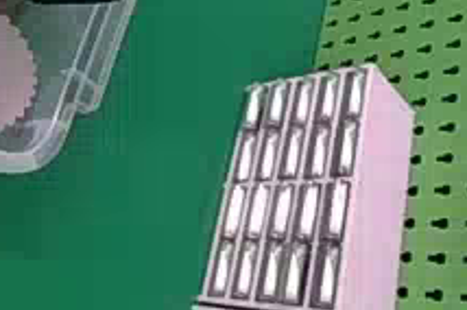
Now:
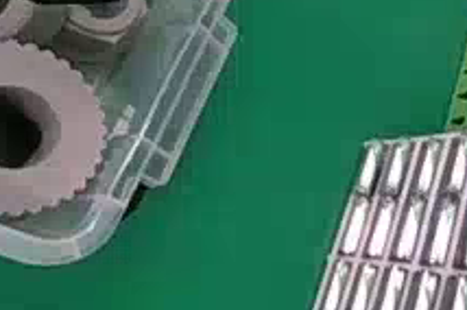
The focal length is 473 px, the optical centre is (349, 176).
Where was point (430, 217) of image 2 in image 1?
[309, 141]
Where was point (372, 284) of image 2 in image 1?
[265, 201]
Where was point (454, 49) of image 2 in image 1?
[316, 5]
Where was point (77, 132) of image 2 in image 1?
[11, 68]
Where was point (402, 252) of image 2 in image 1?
[288, 171]
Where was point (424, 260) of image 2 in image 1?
[306, 175]
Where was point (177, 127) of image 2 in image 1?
[101, 62]
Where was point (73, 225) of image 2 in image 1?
[22, 145]
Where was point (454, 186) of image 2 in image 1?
[326, 114]
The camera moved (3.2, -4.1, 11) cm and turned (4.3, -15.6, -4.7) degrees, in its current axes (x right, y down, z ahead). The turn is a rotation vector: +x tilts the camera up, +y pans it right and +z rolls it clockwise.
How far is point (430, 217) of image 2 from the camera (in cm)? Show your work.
Match in image 1: (309, 141)
Lens distortion: small
With the camera's turn undone = (309, 141) rotated by (-4.3, 15.6, 4.7) degrees = (440, 179)
Disparity in y = 179 - 217 = -38 px
Pixels from centre = 179 - 176 = 3 px
Depth = (focal length * move down - pixels from centre * move ahead) / disparity = (473 * (-4.1) - 3 * 11) / (-38) = (-1939.3 - 33) / (-38) = -1972.3 / (-38) = 51.9 cm
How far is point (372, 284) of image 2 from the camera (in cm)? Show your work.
Match in image 1: (265, 201)
Lens distortion: small
With the camera's turn undone = (265, 201) rotated by (-4.3, 15.6, 4.7) degrees = (391, 235)
Disparity in y = 235 - 284 = -49 px
Pixels from centre = 235 - 176 = 59 px
Depth = (focal length * move down - pixels from centre * move ahead) / disparity = (473 * (-4.1) - 59 * 11) / (-49) = (-1939.3 - 649) / (-49) = -2588.3 / (-49) = 52.8 cm
